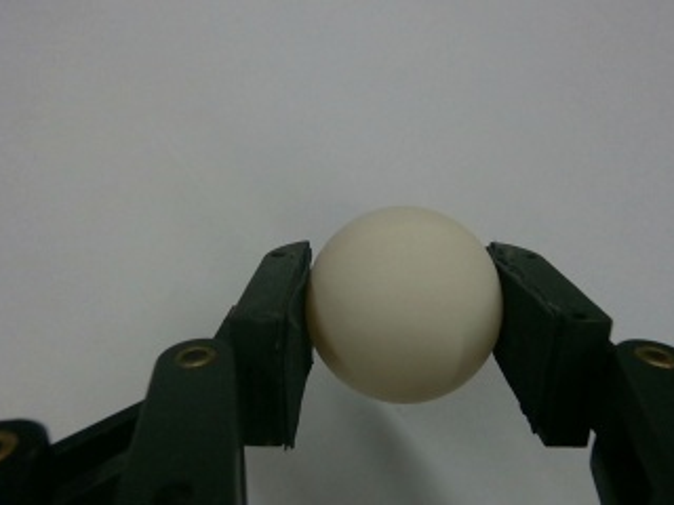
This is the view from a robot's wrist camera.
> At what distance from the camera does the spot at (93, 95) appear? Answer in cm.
18.3 cm
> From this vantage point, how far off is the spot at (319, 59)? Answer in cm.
20.5 cm
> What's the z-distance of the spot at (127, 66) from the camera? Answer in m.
0.192 m
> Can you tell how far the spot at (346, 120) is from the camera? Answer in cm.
19.0 cm
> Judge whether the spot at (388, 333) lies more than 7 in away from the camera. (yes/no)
no
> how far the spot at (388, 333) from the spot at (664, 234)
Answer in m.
0.162 m
